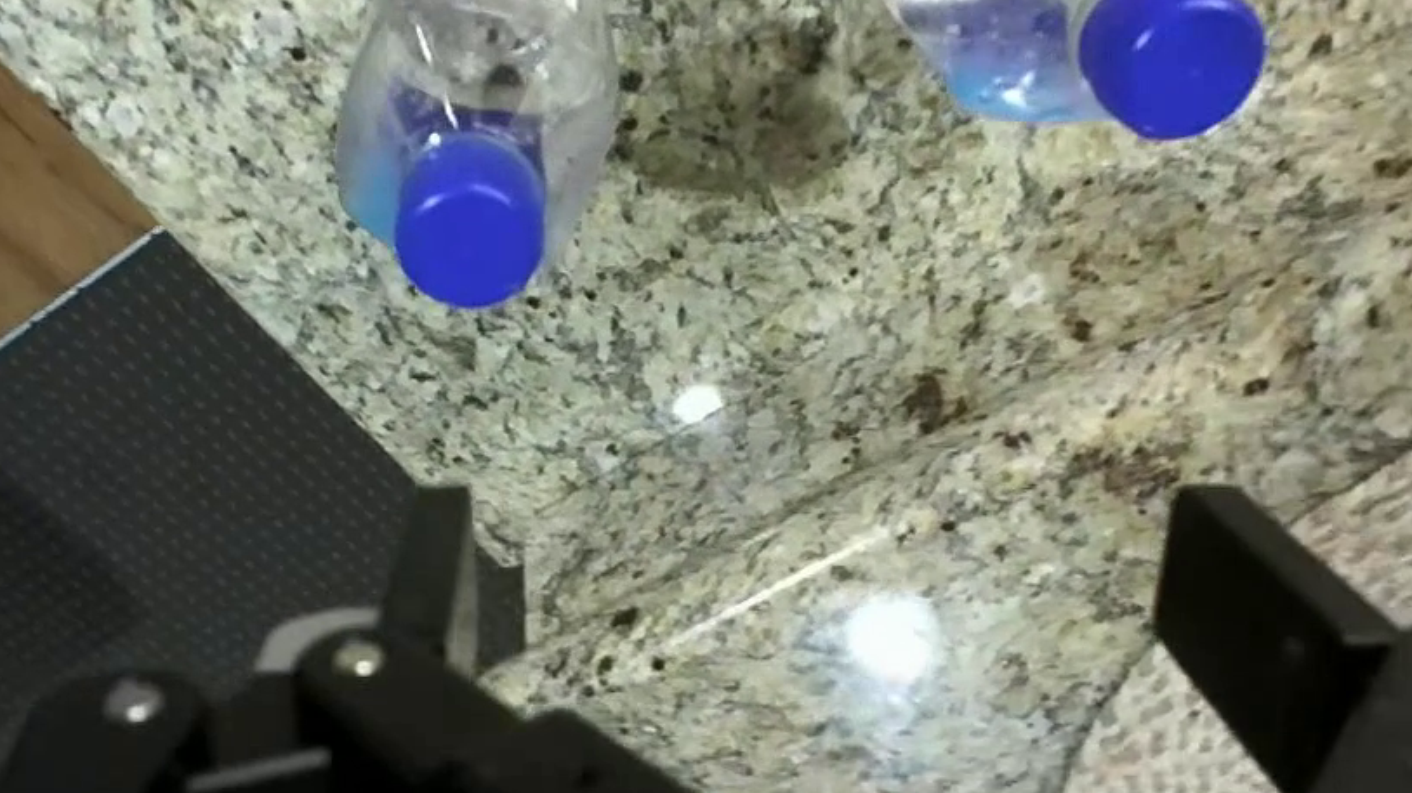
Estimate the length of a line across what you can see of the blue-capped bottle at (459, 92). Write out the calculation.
True span ≈ 6.8 cm
Edge pixels: (358, 59), (610, 143)
Span in pixels = √((610 − 358)² + (143 − 59)²) = 266 px
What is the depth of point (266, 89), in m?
0.422
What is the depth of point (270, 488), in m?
1.596
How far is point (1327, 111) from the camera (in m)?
0.421
